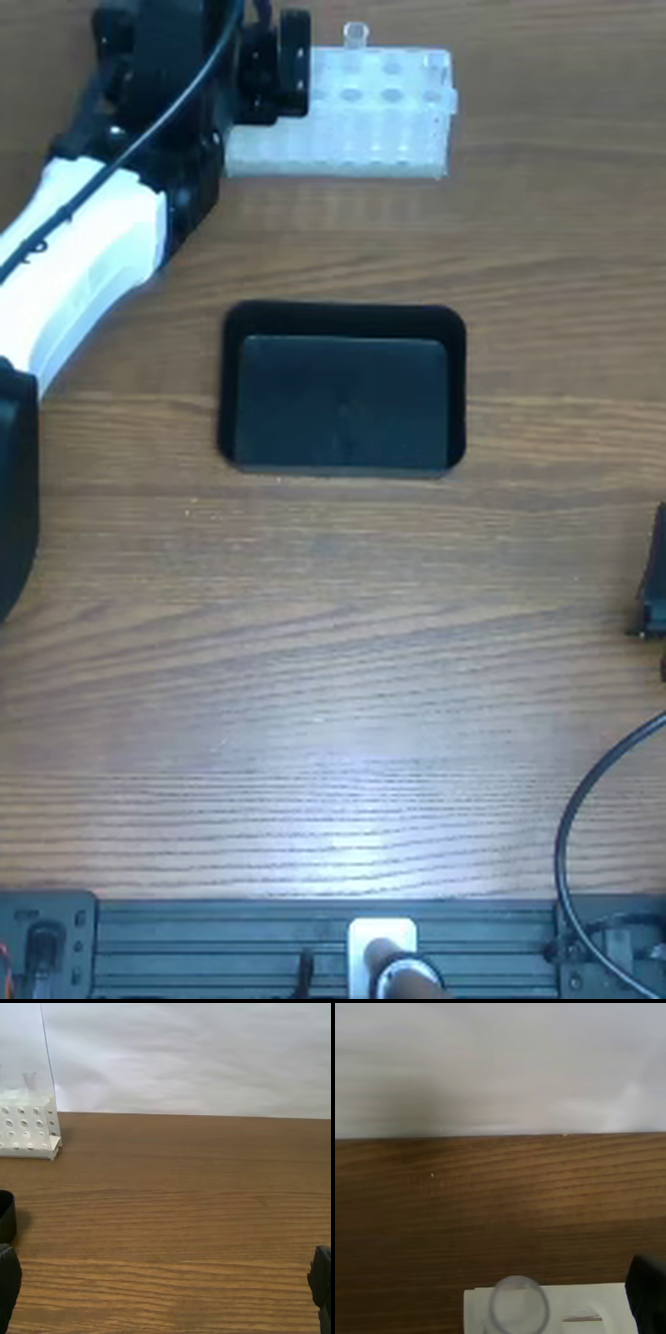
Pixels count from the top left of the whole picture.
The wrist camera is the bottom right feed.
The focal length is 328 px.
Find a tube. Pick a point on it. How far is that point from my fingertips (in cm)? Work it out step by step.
Where the fingertips would meet: pixel (466, 1274), depth ≈ 9.7 cm
Tube: pixel (515, 1302), depth ≈ 20.6 cm
Forward = object depth - fingertip depth = 20.6 - 9.7 = 10.9 cm
Right of the fingertips ≈ 3.1 cm
Down from the fingertips ≈ 5.8 cm
Distance = √(forward² + right² + down²) = √(10.9² + 3.1² + 5.8²) = 12.7 cm
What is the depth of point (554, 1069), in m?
0.23
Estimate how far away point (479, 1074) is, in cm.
23.1
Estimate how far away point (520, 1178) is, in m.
0.26
